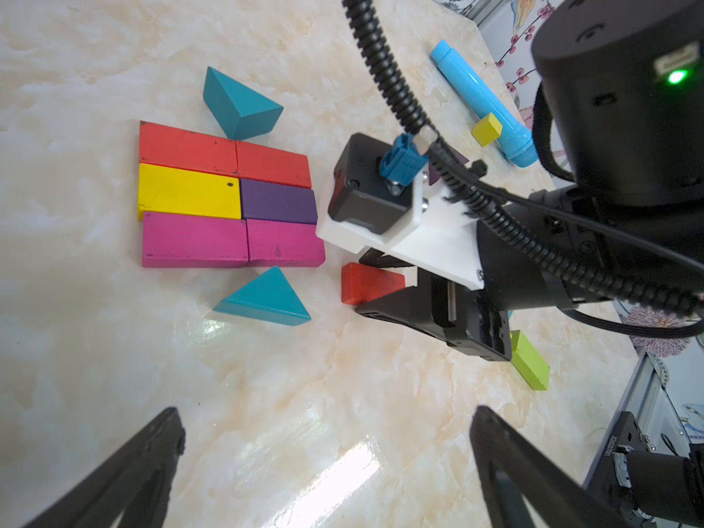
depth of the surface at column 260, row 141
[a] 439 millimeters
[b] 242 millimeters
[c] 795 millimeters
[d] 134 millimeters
b
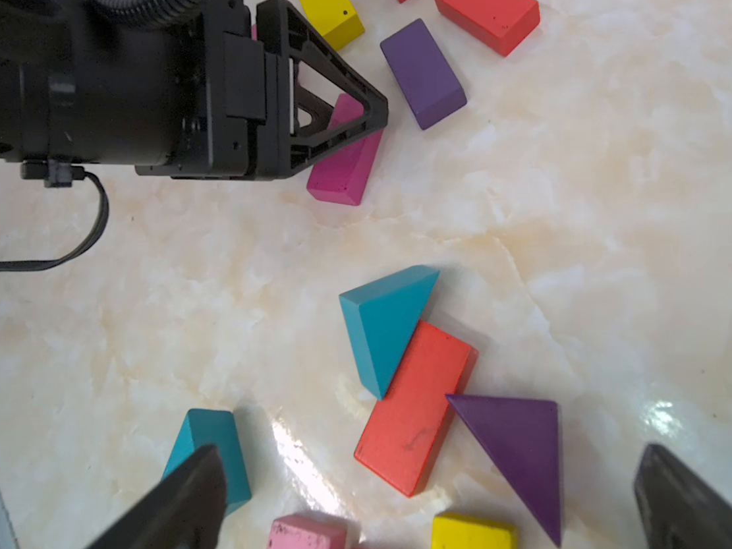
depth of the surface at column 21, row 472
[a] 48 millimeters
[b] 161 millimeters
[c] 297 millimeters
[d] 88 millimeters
c
